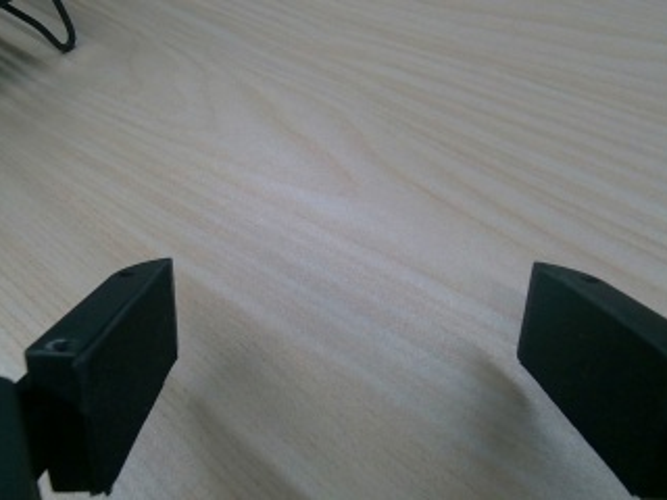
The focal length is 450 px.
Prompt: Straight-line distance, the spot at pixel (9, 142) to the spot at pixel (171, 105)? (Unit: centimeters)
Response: Roughly 5.8 cm in a straight line.

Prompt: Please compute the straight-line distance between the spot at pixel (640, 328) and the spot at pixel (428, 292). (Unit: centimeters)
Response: Straight line: 5.8 cm.

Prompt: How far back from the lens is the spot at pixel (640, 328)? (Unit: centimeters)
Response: I'd estimate 6.7 cm.

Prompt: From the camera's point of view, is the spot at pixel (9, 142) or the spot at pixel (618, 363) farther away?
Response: I'd go with the spot at pixel (9, 142).

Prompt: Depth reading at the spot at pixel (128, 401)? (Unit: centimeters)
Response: The camera is 6.7 cm from the spot at pixel (128, 401).

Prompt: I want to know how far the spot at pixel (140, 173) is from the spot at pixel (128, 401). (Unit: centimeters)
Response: Straight line: 9.6 cm.

